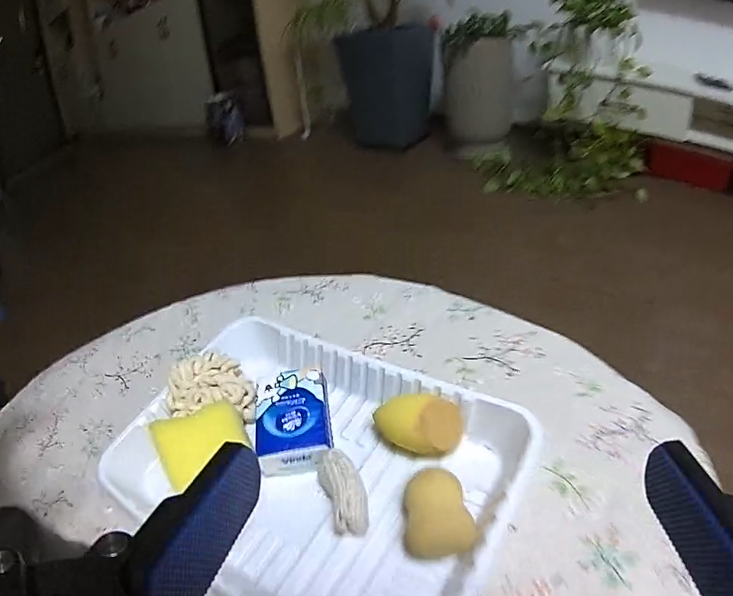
Tell which is farther away: the spot at x=518, y=297 or the spot at x=134, y=195. Answer in a sentence.
My answer is the spot at x=134, y=195.

I want to know how far the spot at x=479, y=258 is from the camera. Measure in centimeters. Answer in a sentence.
The spot at x=479, y=258 sits about 126.3 cm away.

Is the spot at x=128, y=573 more remote from the camera than the yellow sponge at x=198, y=438? Reply YES or NO.
NO

Do you have the blue tissue pack in sight? Reply YES or NO.
YES

